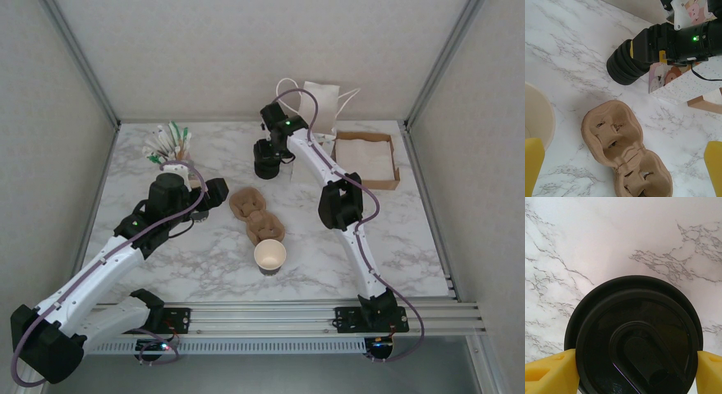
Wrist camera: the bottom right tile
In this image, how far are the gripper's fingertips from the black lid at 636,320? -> Something like 2.4 centimetres.
